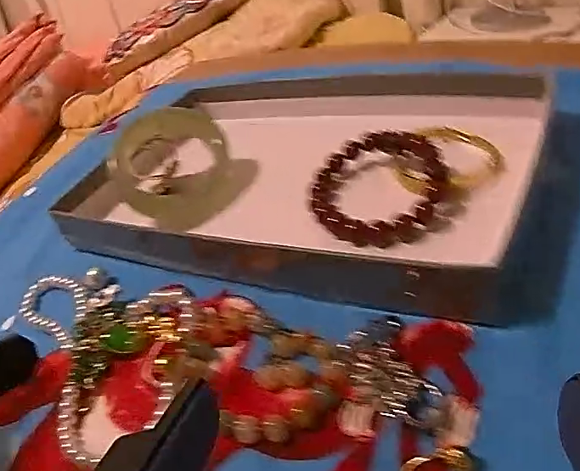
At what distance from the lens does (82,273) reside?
317 mm

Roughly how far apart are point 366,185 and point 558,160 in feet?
0.352

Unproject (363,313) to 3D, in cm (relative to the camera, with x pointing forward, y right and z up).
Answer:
(21.8, 3.1, -3.3)

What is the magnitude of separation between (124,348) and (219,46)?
0.830m

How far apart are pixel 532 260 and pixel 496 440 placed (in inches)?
3.49

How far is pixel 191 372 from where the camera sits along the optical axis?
0.219 metres

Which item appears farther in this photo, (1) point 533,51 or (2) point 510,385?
(1) point 533,51

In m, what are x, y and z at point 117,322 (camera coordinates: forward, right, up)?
(0.254, -0.088, -0.043)

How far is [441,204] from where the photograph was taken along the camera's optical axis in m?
0.254

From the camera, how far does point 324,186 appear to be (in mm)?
286

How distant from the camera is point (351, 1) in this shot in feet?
3.673

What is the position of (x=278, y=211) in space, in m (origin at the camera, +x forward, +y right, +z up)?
(0.296, -0.007, 0.013)

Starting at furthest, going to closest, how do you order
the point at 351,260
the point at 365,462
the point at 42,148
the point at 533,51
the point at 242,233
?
the point at 42,148 → the point at 533,51 → the point at 242,233 → the point at 351,260 → the point at 365,462

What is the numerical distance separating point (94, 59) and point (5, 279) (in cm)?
122.3

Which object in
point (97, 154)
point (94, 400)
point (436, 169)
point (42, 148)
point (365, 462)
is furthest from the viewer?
point (42, 148)

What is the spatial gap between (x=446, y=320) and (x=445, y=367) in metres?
0.023

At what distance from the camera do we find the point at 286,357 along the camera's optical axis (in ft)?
0.683

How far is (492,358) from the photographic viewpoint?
178mm

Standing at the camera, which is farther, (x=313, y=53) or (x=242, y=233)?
(x=313, y=53)

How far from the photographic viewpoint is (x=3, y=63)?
111.0 cm

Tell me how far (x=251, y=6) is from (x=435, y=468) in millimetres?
1077

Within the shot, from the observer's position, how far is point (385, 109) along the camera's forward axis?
0.345 metres

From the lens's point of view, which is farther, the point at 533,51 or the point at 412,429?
the point at 533,51
